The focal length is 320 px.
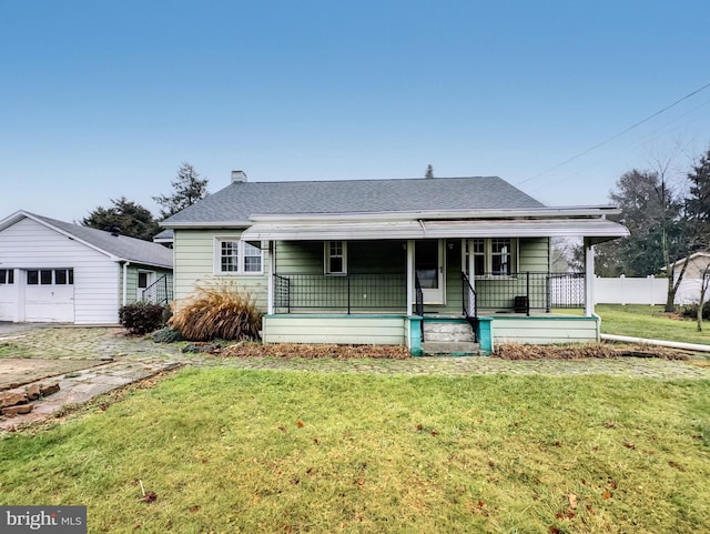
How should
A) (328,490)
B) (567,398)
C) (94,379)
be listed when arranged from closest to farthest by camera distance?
(328,490), (567,398), (94,379)

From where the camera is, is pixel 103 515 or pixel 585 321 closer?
pixel 103 515

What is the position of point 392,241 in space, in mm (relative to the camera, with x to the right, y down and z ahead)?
(1164, -799, 10164)

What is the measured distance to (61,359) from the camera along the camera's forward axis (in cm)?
669

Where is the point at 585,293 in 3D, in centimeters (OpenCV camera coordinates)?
(561, 65, 790)

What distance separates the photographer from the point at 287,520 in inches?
85.6

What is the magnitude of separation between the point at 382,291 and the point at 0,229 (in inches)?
610

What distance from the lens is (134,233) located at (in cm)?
3031

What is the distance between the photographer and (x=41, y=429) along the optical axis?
133 inches

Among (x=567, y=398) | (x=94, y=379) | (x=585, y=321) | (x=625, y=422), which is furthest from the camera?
(x=585, y=321)

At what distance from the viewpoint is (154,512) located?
2.22 metres

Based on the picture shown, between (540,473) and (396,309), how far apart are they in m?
7.36

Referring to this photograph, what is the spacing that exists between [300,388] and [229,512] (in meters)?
2.56

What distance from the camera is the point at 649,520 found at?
2250mm

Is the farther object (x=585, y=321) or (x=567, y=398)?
(x=585, y=321)

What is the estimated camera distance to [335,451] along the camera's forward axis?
3.02 meters

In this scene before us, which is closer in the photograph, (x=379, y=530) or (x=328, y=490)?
(x=379, y=530)

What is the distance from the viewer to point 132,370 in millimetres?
5777

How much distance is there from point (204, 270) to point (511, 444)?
34.5ft

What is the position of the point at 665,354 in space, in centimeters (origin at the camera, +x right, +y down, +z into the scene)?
(655, 185, 686)

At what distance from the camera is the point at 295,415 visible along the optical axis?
382 centimetres

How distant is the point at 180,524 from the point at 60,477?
1.30 m

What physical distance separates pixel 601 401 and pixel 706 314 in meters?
15.6
